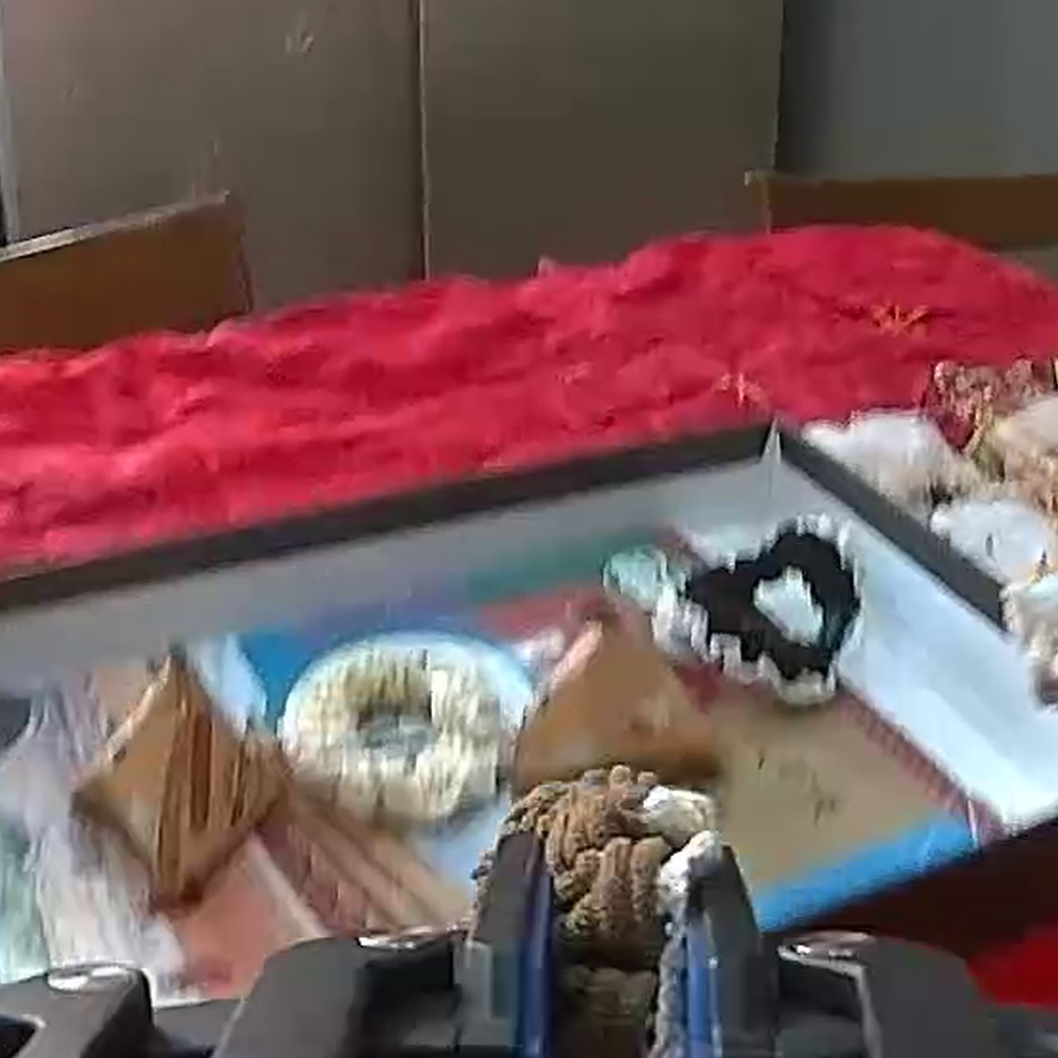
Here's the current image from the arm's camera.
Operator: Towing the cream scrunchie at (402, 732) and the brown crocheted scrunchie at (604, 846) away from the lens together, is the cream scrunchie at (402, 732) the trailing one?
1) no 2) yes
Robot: 1
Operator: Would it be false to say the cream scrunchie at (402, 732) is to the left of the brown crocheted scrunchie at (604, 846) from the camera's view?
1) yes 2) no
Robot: 2
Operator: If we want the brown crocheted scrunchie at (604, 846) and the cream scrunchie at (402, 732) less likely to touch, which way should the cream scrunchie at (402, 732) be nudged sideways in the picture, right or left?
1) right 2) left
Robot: 2
